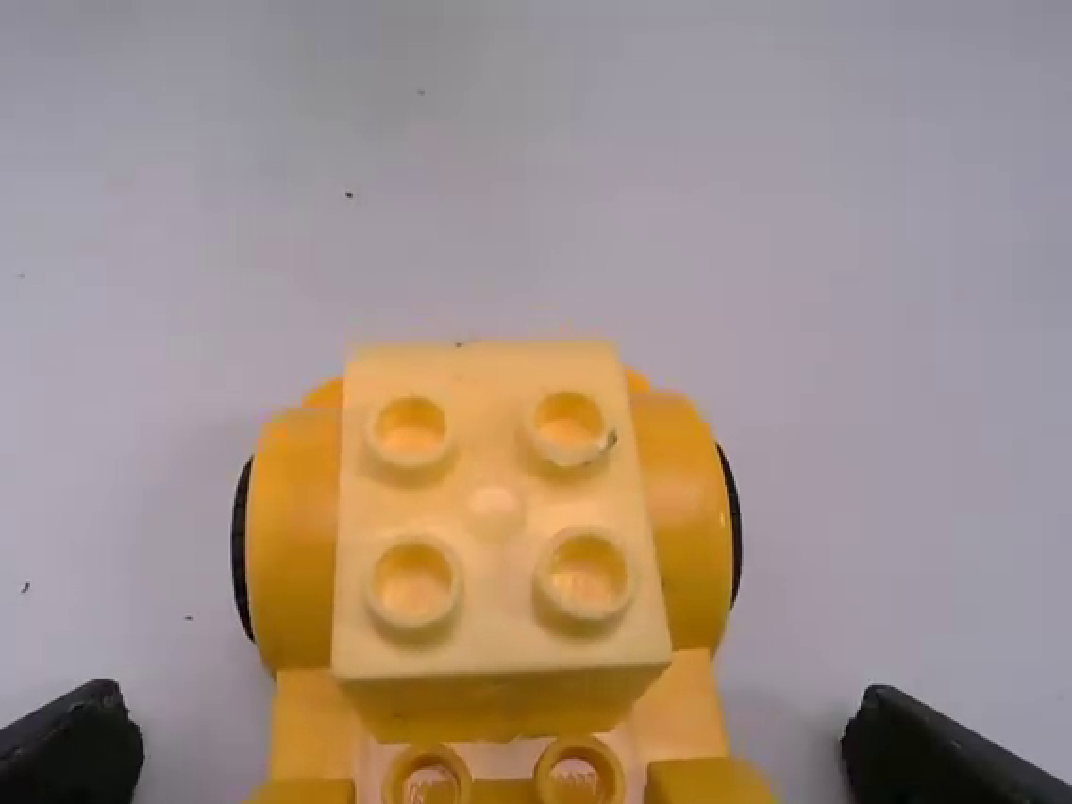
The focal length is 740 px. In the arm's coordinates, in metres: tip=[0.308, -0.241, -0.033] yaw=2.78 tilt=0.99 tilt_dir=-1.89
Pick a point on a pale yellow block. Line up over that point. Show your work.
Pale yellow block: at (497, 508)
Where the gripper would land: (488, 727)
Gap right in the image ≈ 0.003 m
Gap up in the image ≈ 0.015 m
Image right, in the arm's axes = (cos(yaw), sin(yaw)) = (cos(2.78), sin(2.78)) = (-0.935, 0.354)
Image up, in the arm's axes = (-sin(yaw), cos(yaw)) = (-0.354, -0.935)
Move = gap right × image right + gap up × image up = 0.003 × (-0.935, 0.354) + 0.015 × (-0.354, -0.935) = (-0.008, -0.013) m
Target = tip + move = (0.308, -0.241) + (-0.008, -0.013) = (0.300, -0.254) m
Distance to move = √((-0.008)² + (-0.013)²) = 0.015 m
Already lined up (within 0.02 m)? 0.015 < 0.02, so yes
